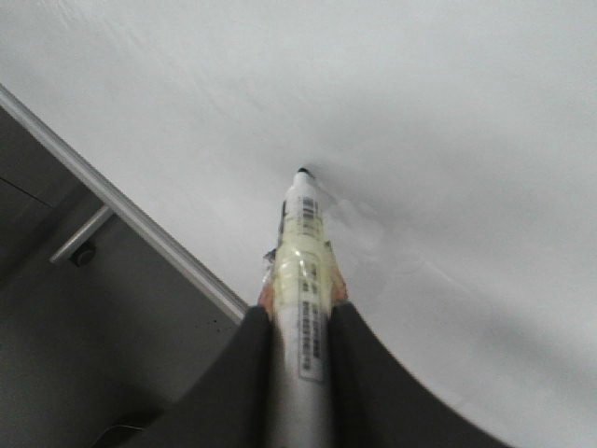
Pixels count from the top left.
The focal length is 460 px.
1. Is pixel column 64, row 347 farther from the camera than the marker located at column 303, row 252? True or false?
true
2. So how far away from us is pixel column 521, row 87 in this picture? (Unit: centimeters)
12.4
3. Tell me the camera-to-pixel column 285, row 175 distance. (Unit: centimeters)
20.1
